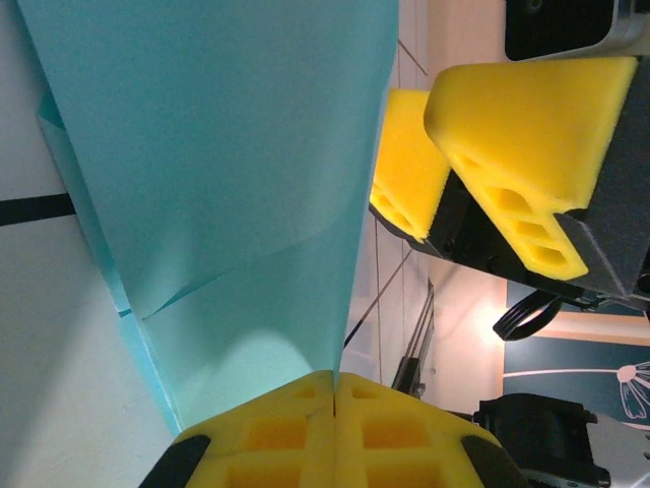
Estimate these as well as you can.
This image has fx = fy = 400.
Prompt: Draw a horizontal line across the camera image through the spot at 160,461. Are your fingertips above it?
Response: Yes.

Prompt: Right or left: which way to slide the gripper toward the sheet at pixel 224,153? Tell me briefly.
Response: Should be left.

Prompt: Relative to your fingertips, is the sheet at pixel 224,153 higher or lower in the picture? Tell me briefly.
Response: In the picture, the sheet at pixel 224,153 appears higher than the fingertips.

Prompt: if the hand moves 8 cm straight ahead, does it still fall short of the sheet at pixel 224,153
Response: no

